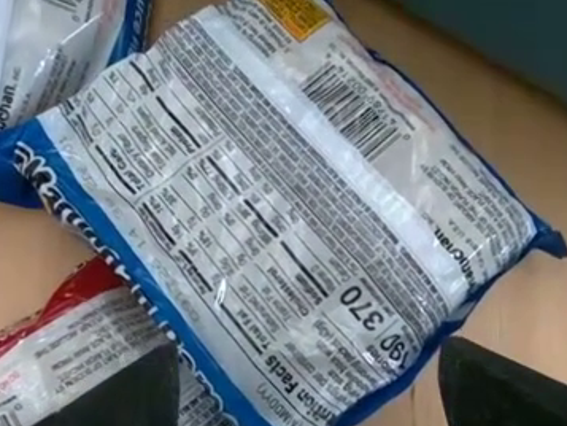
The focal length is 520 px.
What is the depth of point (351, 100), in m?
0.13
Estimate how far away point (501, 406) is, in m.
0.08
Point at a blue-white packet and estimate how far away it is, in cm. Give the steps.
Location: (312, 229)
Edges: (171, 29), (412, 380)
Apparent span = sqrt((412 - 171)**2 + (380 - 29)**2) = 426 px
Physical span ~ 10.8 cm
Depth = focal length * physical span / apparent span = 520 * 10.8 / 426 = 13.2 cm
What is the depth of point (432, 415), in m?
0.15
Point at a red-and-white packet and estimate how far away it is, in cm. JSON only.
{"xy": [72, 345], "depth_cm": 12.7}
